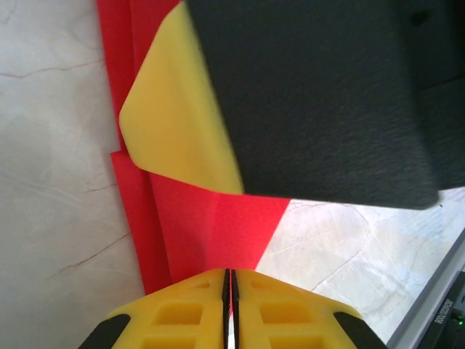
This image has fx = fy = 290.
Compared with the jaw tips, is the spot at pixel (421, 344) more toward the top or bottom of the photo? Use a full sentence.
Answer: The spot at pixel (421, 344) is closer to the bottom edge than the jaw tips.
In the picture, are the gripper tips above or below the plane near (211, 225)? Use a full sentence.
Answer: The gripper tips appear below the plane near (211, 225) in the picture.
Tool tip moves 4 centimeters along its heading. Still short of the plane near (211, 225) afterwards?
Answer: no
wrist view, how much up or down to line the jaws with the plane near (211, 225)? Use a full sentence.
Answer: On the wrist cam picture, the plane near (211, 225) is away from where the fingers aim, vertically, by 1.1 centimeters up.
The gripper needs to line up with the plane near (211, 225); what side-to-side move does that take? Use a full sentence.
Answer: Centering the tool tip on the plane near (211, 225) calls for a sideways translation of 0.7 centimeters to the left.
